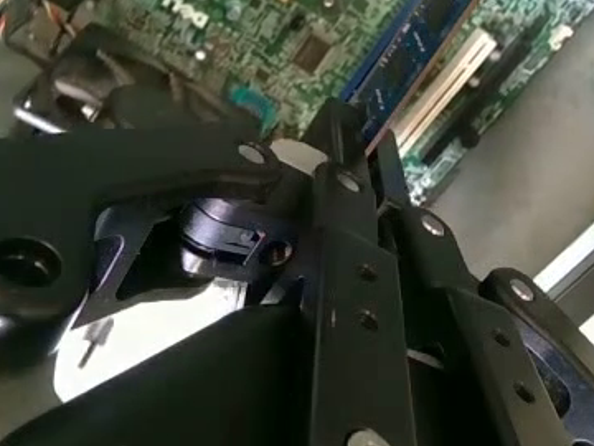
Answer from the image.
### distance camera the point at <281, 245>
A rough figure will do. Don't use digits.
eleven centimetres

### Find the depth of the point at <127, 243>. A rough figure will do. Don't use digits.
nine centimetres

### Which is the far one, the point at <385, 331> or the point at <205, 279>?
the point at <205, 279>

